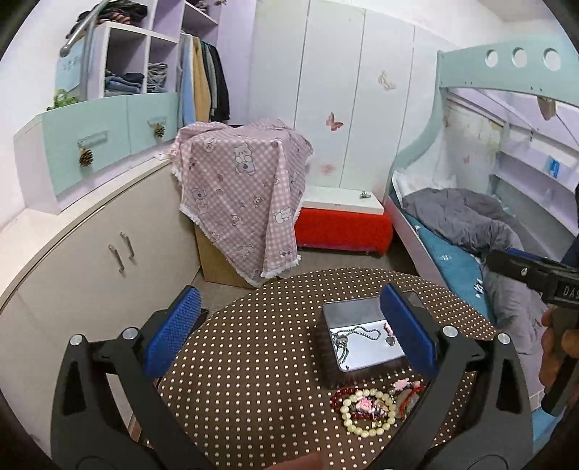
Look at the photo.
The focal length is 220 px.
Estimate the camera's range to the spot at x=114, y=334. Report lengths in feet.
1.6 ft.
Less than 1.1 ft from the camera: is that where the spot at x=347, y=357 is? (Y/N)
Y.
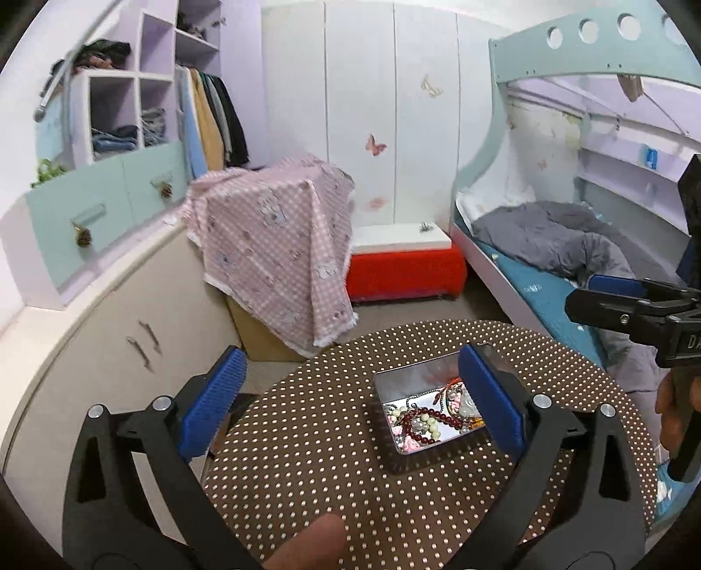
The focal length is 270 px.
Estimate the camera's range to the spot at x=430, y=442. Report lengths in feet.
0.8 ft.
Less than 1 ft from the camera: is that where the spot at x=522, y=258 is? (Y/N)
N.
